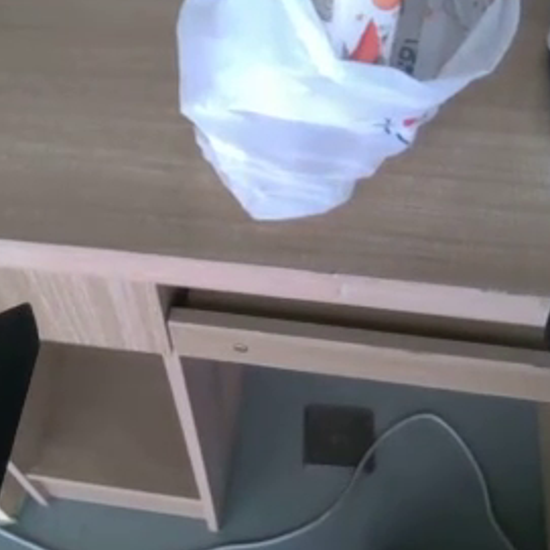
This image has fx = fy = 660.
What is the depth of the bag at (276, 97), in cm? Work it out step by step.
Physical size ≈ 15.7 cm
Opposite edges: (179, 97), (453, 97)
Size in the image = 453 − 179 = 274 px
Depth = focal length × physical size / size in the image = 660 × 15.7 / 274 = 37.8 cm
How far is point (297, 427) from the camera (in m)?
1.108
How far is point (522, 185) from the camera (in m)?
0.434
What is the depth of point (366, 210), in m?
0.425
